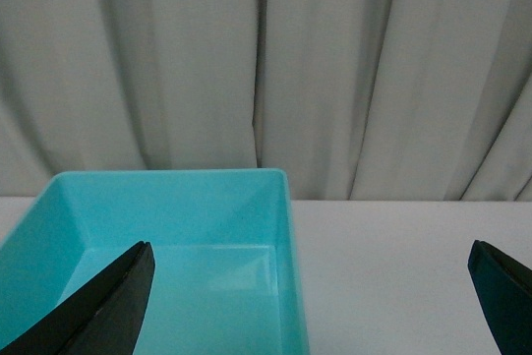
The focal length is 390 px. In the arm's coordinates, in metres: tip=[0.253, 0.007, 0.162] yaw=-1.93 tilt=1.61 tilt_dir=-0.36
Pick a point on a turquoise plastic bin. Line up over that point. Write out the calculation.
Turquoise plastic bin: pixel (223, 328)
Where the gripper would land: below the image
Offset right in the image: about -0.047 m
Offset up in the image: about 0.171 m
Image right, in the arm's axes = (cos(yaw), sin(yaw)) = (cos(-1.93), sin(-1.93)) = (-0.352, -0.936)
Image up, in the arm's axes = (-sin(yaw), cos(yaw)) = (0.936, -0.352)
Move = offset right * image right + offset up * image up = -0.047 * (-0.352, -0.936) + 0.171 * (0.936, -0.352) = (0.177, -0.016) m
Goal = tip + move = (0.253, 0.007) + (0.177, -0.016) = (0.430, -0.009) m
Length of the move = sqrt(0.177^2 + (-0.016)^2) = 0.178 m
Lined up already (within 0.02 m)? 0.178 >= 0.02, so no
